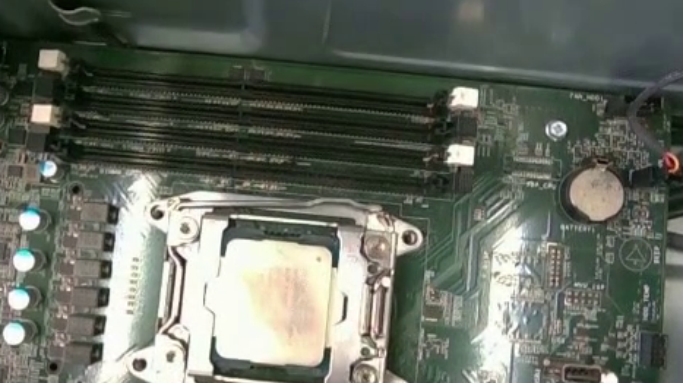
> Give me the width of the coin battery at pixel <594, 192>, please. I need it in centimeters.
About 2.3 centimeters.
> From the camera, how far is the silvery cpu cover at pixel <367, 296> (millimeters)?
About 207 millimeters.
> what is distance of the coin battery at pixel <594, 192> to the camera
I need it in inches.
About 8.3 inches.
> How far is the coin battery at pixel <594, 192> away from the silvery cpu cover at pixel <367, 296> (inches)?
About 3.6 inches.
